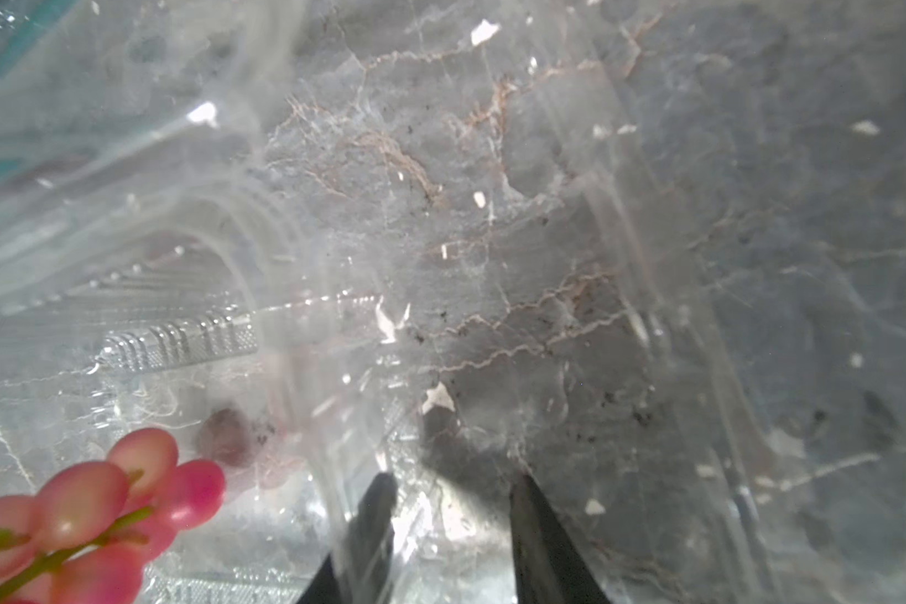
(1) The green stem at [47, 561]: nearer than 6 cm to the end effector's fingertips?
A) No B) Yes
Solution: A
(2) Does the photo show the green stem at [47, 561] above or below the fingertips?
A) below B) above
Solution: A
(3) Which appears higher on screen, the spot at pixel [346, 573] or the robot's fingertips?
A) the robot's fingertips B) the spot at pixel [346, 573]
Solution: A
